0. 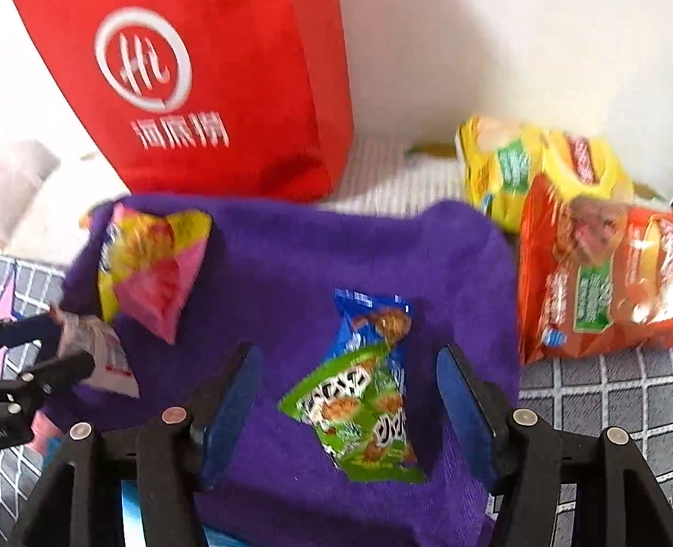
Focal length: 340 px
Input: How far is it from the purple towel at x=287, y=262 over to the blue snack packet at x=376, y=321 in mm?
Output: 80 mm
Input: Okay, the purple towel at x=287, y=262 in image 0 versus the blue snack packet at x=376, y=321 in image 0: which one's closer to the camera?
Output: the blue snack packet
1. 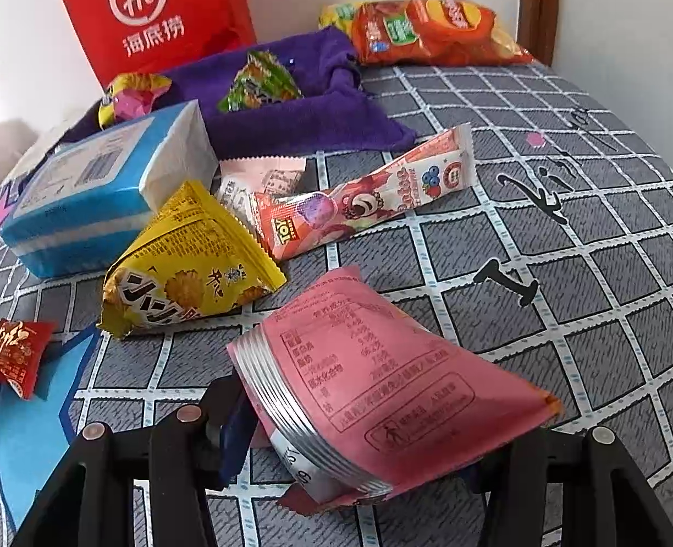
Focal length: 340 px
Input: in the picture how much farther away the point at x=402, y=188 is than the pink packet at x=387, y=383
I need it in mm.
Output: 92 mm
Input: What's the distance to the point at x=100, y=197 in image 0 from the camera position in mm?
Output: 342 mm
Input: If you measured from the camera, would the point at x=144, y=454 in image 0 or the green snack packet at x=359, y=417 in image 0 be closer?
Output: the point at x=144, y=454 in image 0
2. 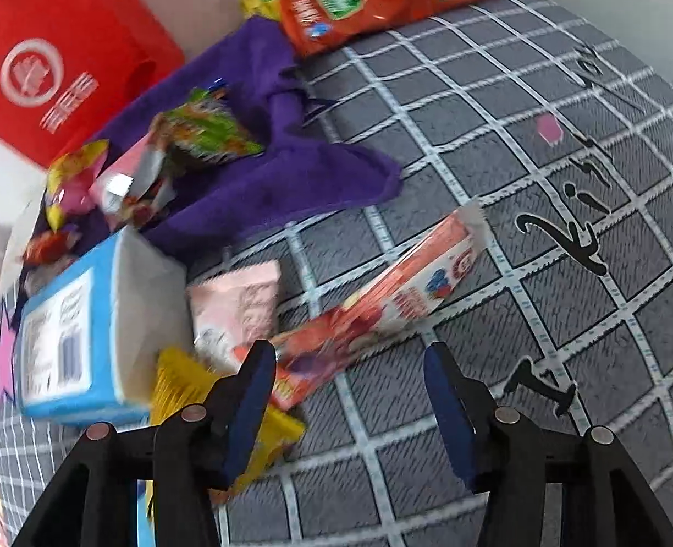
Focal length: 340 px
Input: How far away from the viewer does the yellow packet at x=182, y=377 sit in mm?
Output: 130 mm
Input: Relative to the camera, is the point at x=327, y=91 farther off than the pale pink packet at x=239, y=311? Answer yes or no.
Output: yes
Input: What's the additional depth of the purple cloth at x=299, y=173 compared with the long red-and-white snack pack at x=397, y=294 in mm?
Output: 34 mm
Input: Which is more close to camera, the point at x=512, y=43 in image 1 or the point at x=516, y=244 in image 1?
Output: the point at x=516, y=244 in image 1
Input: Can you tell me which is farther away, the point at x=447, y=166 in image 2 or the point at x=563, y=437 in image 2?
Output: the point at x=447, y=166 in image 2
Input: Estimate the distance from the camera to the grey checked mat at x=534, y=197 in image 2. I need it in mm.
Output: 137 mm
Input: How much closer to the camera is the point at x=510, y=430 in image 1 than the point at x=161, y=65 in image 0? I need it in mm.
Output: 104 mm
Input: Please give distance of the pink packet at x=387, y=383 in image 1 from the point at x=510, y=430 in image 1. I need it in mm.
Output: 30 mm
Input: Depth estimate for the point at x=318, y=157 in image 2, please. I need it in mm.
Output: 155 mm
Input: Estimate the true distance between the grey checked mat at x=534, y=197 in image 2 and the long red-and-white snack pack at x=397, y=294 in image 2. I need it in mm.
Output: 85 mm
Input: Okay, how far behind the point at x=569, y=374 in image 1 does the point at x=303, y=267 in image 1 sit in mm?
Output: 56 mm
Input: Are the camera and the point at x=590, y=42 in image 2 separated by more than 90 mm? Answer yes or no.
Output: yes
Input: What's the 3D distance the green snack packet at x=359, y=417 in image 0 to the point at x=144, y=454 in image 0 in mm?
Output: 107 mm
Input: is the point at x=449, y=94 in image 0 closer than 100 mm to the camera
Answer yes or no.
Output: no
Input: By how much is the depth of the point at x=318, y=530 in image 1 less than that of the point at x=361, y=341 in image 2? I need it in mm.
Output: 41 mm
